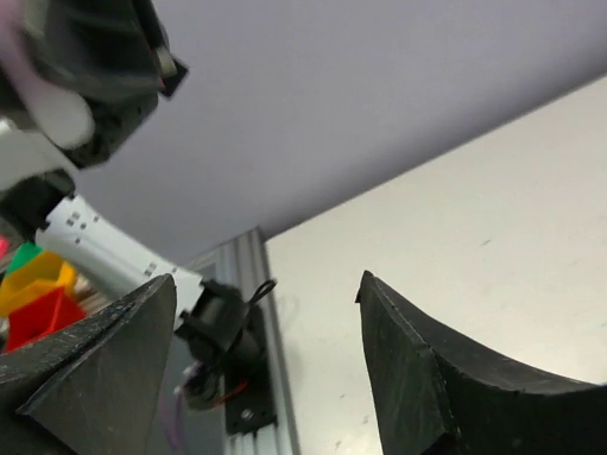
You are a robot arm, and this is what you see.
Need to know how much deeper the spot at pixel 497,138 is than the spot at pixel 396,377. ~68.0cm
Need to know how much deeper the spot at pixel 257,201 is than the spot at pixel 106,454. ~76.6cm
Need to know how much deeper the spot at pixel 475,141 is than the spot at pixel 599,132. ~10.8cm
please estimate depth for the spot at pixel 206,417 ~63.0cm
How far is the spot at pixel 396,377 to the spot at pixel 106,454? ~6.1cm
